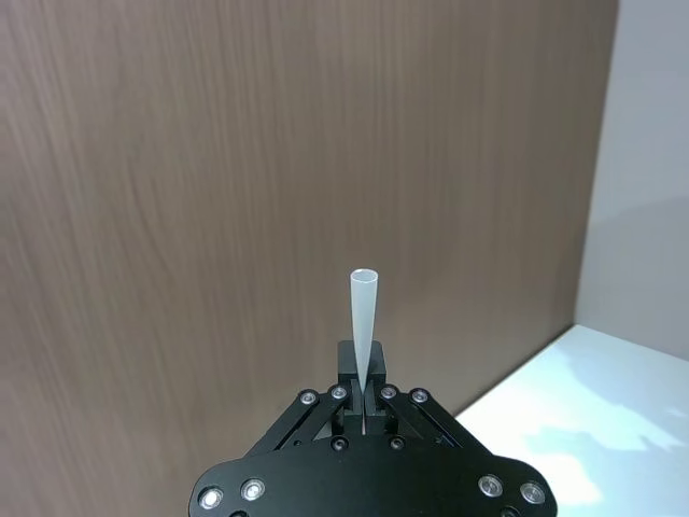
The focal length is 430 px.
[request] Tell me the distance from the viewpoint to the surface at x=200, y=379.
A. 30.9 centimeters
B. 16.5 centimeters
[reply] A.
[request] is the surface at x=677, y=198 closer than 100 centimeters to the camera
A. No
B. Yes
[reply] B.
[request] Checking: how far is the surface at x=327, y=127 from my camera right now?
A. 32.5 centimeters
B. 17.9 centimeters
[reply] A.
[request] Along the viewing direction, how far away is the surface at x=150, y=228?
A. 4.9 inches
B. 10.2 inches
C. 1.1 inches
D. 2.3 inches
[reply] B.
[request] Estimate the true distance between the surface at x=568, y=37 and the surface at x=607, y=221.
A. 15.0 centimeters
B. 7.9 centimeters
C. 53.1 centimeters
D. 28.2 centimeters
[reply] D.
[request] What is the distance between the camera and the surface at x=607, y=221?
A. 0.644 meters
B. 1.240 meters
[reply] A.
